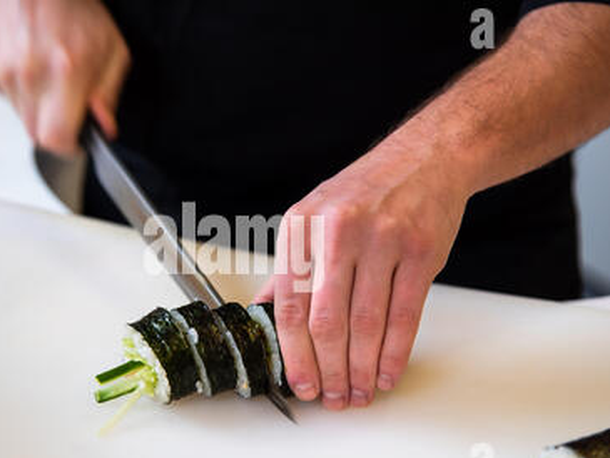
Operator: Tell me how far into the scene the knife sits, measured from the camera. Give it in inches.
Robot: ~28.6 in
